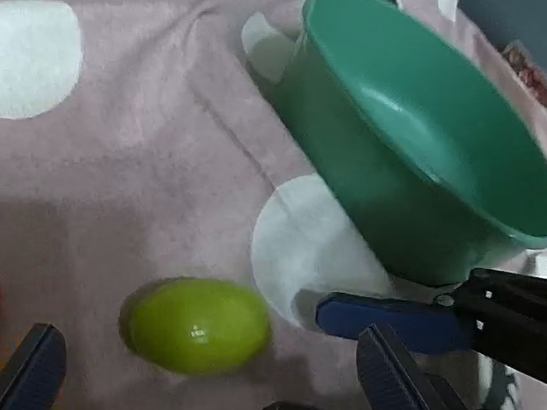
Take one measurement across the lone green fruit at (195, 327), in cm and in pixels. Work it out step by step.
Physical size ≈ 3.5 cm
Edges: (195, 278), (195, 377)
Size in pixels = 377 − 278 = 99 px
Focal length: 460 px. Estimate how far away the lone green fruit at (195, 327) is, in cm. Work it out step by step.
Distance from the camera = focal length × physical size / size in pixels = 460 × 3.5 / 99 = 16.3 cm
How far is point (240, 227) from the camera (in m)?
0.202
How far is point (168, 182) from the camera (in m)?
0.209
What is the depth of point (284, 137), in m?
0.220
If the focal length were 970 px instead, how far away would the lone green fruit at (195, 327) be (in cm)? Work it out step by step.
Distance from the camera = focal length × physical size / size in pixels = 970 × 3.5 / 99 = 34.3 cm
